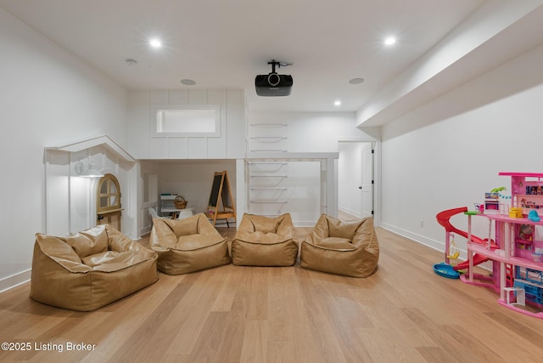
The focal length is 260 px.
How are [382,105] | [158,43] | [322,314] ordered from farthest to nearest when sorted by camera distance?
[382,105]
[158,43]
[322,314]

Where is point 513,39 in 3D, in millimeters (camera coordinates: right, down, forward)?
(2465, -1442, 2646)

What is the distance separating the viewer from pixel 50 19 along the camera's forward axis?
117 inches

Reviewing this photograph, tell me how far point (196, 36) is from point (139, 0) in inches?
30.1

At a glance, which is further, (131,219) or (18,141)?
(131,219)

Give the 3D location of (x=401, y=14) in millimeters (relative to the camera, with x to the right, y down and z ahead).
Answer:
(1450, -1852, 2896)

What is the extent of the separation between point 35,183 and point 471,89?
5888 mm

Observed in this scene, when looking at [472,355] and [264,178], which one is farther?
[264,178]

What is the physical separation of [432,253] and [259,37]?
4.16 meters

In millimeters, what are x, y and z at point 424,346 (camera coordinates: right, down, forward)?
(1083, 1164, 1839)

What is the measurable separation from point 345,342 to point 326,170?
12.3 feet

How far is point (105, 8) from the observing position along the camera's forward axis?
109 inches

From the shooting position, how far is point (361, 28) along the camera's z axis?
3.16 m

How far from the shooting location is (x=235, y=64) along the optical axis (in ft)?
13.5

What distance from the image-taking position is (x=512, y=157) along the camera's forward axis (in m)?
3.12

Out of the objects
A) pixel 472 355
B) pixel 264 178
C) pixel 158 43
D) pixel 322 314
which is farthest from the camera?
pixel 264 178

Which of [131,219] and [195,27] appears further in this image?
[131,219]

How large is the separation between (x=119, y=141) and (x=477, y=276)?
594 cm

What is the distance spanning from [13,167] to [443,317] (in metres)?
4.59

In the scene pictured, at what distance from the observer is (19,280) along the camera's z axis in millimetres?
2957

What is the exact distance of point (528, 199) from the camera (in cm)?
252

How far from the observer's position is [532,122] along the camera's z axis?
289 cm

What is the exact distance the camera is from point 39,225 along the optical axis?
322 centimetres
